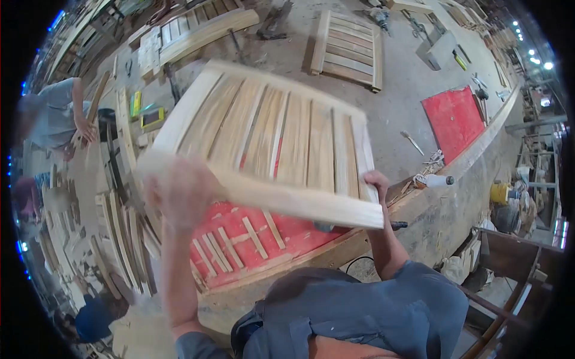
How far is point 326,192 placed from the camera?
0.290 m

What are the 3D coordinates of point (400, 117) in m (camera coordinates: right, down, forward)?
(0.468, -0.251, 0.672)

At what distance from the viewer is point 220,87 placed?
0.317 m

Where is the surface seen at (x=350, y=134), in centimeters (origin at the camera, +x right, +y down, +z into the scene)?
(12.5, -8.9, 38.1)

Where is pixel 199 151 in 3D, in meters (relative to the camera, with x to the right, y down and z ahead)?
(-0.139, -0.035, 0.248)

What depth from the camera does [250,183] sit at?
0.253m

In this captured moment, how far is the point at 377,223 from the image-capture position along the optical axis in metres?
0.297

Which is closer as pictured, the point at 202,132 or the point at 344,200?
the point at 202,132

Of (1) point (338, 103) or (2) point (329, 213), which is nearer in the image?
(2) point (329, 213)

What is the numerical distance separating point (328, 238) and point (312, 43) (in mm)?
794

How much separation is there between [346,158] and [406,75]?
0.713m

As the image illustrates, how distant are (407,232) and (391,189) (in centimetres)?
113.1

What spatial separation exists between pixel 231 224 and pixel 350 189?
47.5 cm

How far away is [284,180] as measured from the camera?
0.275m

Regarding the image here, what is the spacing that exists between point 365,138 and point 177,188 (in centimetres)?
38.1

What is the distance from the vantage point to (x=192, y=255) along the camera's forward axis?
609 millimetres

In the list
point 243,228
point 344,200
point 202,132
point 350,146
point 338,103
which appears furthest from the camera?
point 243,228

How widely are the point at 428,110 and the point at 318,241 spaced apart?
0.792 m

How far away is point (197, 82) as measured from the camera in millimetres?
305

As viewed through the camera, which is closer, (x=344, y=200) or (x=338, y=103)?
(x=344, y=200)

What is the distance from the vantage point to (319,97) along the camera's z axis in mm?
406

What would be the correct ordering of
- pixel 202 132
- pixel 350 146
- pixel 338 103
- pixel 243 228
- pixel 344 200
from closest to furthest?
pixel 202 132 → pixel 344 200 → pixel 350 146 → pixel 338 103 → pixel 243 228

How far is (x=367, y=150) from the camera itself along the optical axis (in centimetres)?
37.5
